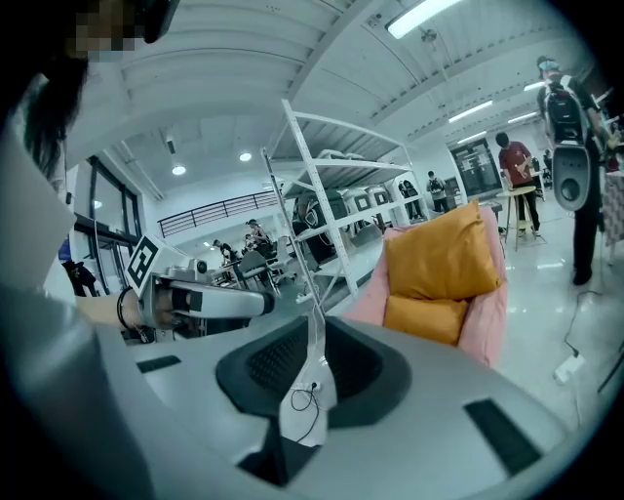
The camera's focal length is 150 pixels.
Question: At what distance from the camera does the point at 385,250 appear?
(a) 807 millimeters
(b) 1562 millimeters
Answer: a

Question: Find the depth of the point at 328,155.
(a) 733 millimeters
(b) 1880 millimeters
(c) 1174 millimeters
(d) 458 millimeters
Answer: c

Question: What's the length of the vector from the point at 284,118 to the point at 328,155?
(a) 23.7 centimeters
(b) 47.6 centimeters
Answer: b

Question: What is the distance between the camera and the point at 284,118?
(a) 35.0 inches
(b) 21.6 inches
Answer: a

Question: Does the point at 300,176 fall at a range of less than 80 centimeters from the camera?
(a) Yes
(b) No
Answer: b

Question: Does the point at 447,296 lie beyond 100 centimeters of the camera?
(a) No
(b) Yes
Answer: a

